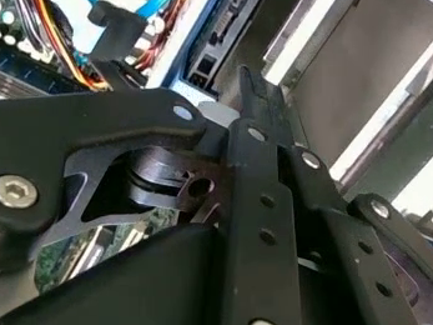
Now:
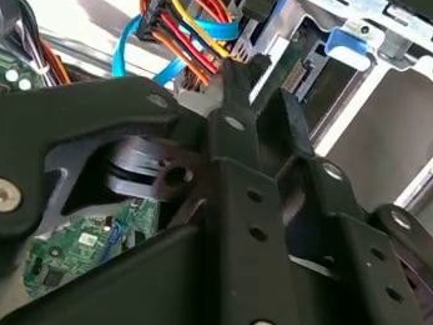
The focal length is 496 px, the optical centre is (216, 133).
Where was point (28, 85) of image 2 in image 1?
[10, 19]
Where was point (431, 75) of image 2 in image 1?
out of view
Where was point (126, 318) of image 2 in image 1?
on the gripper
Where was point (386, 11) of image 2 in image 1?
out of view
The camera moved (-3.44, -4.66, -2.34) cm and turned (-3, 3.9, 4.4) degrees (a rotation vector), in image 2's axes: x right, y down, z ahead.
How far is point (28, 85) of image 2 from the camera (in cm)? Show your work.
Same point in image 1: (10, 19)
Lens distortion: small
Without the rotation = (10, 19) rotated by (3, -3.9, -4.4) degrees = (-43, 5)
Disparity in y = 5 - 85 = -80 px
Pixels from centre = 5 - 133 = -128 px
Depth = (focal length * move down - pixels from centre * move ahead) / disparity = (496 * (-4.66) - (-128) * (-2.34)) / (-80) = (-2311.36 - 299.52) / (-80) = -2610.88 / (-80) = 32.6 cm
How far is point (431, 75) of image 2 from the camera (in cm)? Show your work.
Same point in image 1: out of view, so can't triangulate
Depth by eye: about 19.4 cm
